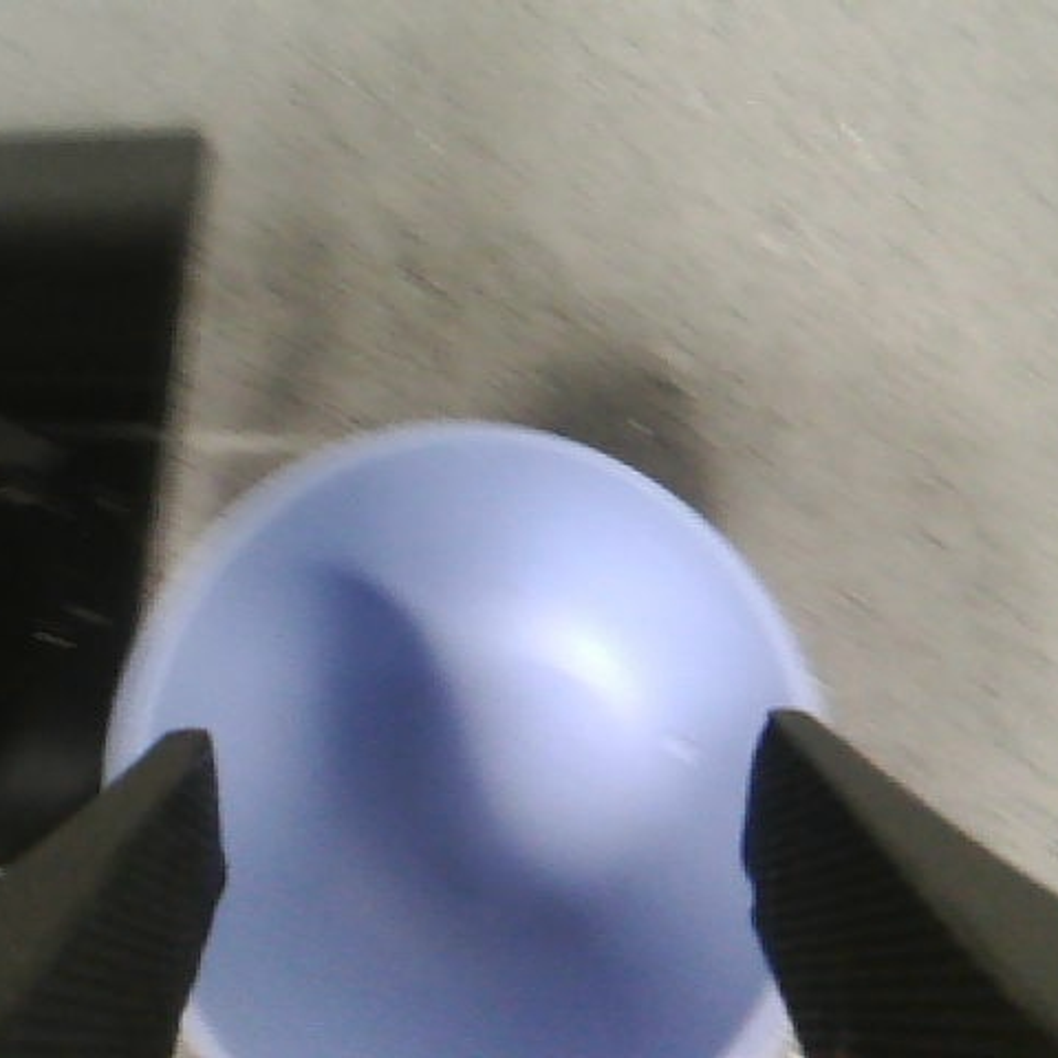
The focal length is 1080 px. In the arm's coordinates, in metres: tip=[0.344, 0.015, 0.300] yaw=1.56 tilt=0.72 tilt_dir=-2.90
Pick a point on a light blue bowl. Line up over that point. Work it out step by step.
Light blue bowl: pixel (479, 671)
Where the gripper would land: (635, 841)
Gap right in the picture ~ -0.038 m
Gap up in the picture ~ 0.045 m
Picture right, in the arm's axes = (cos(yaw), sin(yaw)) = (cos(1.56), sin(1.56)) = (0.011, 1.000)
Picture up, in the arm's axes = (-sin(yaw), cos(yaw)) = (-1.000, 0.011)
Move = gap right * picture right + gap up * picture up = -0.038 * (0.011, 1.000) + 0.045 * (-1.000, 0.011) = (-0.045, -0.038) m
New position = tip + move = (0.344, 0.015) + (-0.045, -0.038) = (0.299, -0.023) m
Distance to move = sqrt((-0.045)**2 + (-0.038)**2) = 0.059 m
Lined up to begin with (within 0.02 m)? 0.059 >= 0.02, so no
